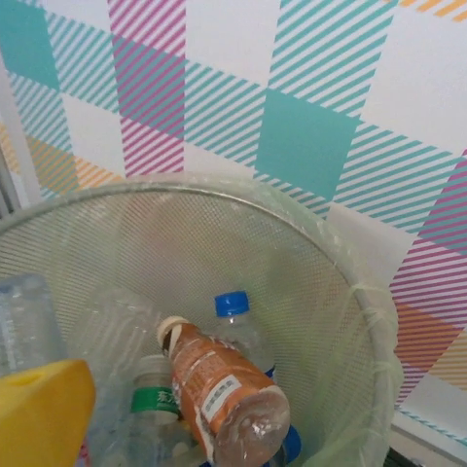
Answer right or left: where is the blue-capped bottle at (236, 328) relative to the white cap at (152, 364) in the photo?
Right.
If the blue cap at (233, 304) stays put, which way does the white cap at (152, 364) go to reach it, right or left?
Right.
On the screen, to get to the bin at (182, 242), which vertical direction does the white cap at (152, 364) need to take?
Up.
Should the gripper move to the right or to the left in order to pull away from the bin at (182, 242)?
Right.
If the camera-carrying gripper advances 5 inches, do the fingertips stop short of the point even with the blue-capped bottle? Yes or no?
Yes.
